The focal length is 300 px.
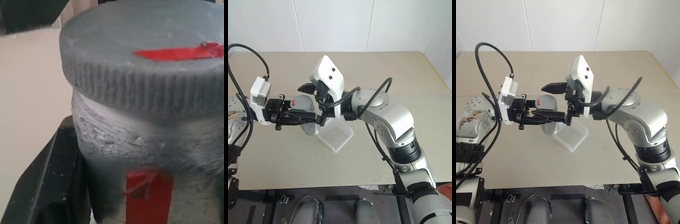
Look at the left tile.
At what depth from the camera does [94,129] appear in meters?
0.06

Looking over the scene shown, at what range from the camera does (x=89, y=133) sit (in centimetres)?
6.5

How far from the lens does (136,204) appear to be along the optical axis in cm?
6.4

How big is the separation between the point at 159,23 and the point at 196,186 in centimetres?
3.6

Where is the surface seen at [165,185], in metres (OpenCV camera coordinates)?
(0.011, 0.015, 0.061)

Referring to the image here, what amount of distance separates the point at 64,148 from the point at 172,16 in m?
0.04

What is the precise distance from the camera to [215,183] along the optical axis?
0.206ft

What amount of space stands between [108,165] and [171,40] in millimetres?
30

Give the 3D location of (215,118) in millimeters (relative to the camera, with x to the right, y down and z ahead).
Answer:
(20, 1, 56)

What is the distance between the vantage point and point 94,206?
0.08m

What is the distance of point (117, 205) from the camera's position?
0.07 m

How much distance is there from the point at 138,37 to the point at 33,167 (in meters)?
0.04

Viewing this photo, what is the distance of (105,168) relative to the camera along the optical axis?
6.5 centimetres

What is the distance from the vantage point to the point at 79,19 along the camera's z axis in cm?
7.0

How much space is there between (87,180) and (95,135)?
0.02 meters

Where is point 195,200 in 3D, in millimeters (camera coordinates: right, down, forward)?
(18, 19, 64)

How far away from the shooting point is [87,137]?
66 mm
